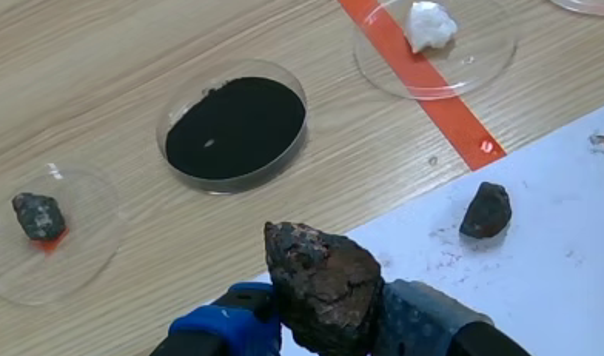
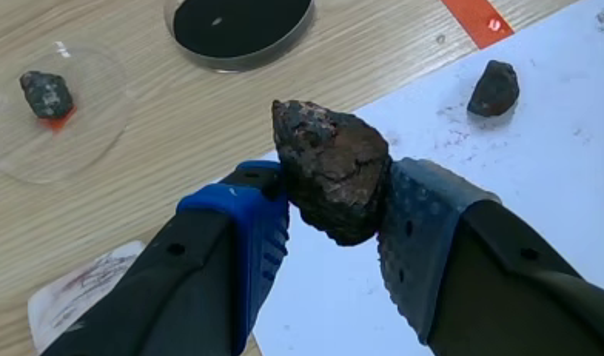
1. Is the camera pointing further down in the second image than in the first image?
yes
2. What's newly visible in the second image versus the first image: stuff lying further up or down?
down
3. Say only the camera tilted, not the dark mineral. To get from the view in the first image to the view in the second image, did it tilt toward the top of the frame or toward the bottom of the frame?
toward the bottom of the frame
